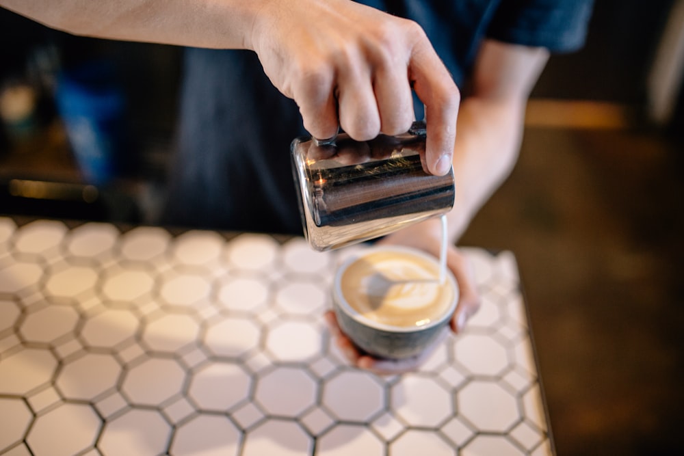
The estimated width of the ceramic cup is 9.2 cm.
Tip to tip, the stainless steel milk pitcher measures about 10.1 cm.
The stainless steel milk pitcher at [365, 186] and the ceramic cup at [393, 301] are 11.5 cm apart.
